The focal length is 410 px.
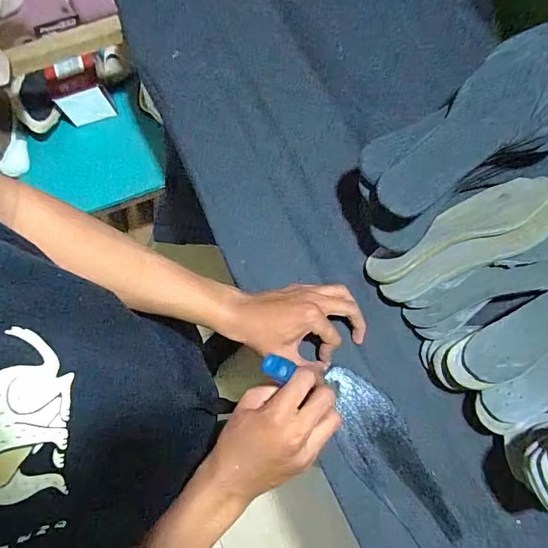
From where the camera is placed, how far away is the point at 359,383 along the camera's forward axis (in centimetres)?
47.1

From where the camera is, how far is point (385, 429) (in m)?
0.459

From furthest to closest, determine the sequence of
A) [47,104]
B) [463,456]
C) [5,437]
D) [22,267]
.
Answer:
[47,104] → [463,456] → [22,267] → [5,437]

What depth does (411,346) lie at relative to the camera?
19.07 inches

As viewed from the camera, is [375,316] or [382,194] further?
[375,316]

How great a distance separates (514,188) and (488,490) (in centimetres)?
35.3

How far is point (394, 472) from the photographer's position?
45.0 cm

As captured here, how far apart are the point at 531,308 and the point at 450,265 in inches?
3.64

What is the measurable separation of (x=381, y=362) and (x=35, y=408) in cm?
36.6

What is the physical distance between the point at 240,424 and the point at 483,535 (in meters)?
0.298

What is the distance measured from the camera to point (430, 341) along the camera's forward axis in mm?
466

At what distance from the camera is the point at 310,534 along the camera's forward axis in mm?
1631

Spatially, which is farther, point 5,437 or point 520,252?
point 520,252

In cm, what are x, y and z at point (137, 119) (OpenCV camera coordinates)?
(-29.8, -33.7, 91.1)

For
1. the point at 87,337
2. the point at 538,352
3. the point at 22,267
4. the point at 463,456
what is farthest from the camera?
the point at 463,456

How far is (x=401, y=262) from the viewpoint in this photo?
476 millimetres

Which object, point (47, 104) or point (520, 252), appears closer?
point (520, 252)

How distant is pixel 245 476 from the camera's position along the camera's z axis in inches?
14.16

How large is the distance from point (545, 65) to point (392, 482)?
1.556 ft

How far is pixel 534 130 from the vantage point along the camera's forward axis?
42.3 cm

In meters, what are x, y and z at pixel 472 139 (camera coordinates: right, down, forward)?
(0.202, -0.136, 0.416)

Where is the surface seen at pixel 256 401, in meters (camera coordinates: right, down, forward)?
(-0.017, 0.121, 0.387)

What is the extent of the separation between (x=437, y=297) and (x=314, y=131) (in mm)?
292
